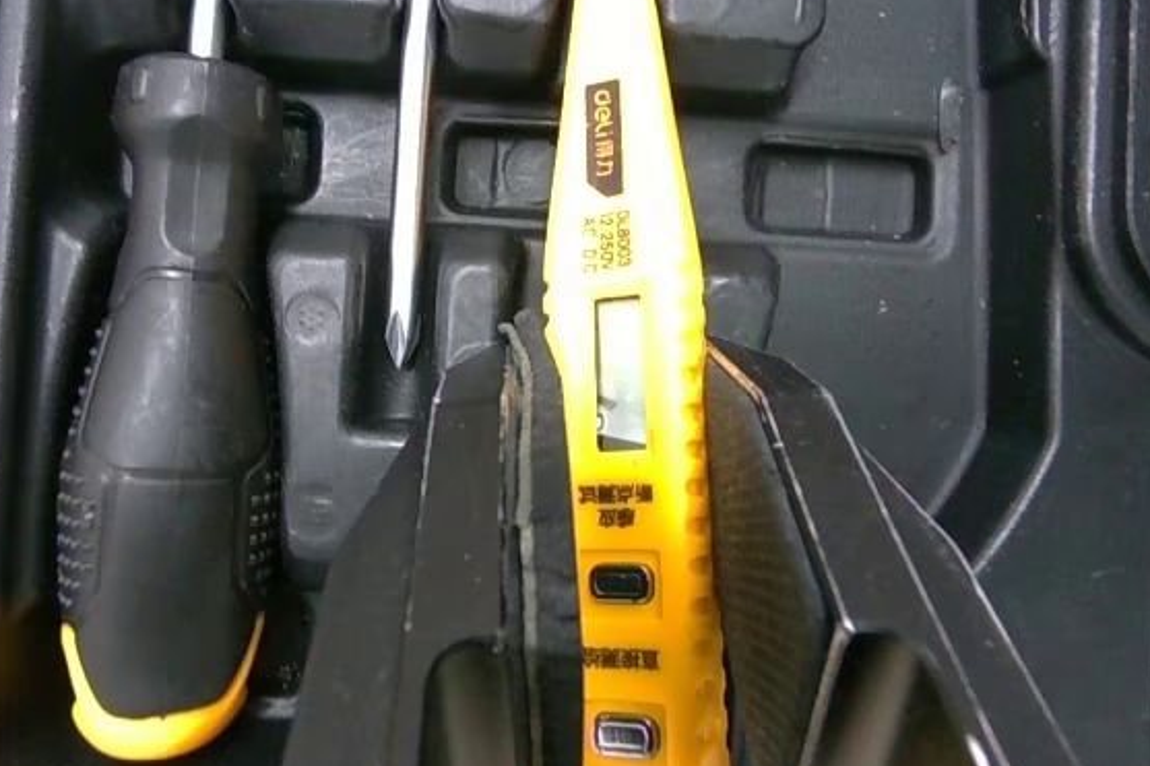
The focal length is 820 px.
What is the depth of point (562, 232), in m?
0.097
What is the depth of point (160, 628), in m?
0.094
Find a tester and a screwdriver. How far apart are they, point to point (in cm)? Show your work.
Tester: at (612, 145), depth ≈ 9.7 cm
Screwdriver: at (170, 432), depth ≈ 9.7 cm
Difference in the image plane ≈ 6.3 cm
Depth difference = 9.7 − 9.7 = 0.0 cm
Total distance = √(difference in the image plane² + depth difference²) = √(6.3² + 0.0²) = 6.3 cm
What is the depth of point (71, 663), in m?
0.095
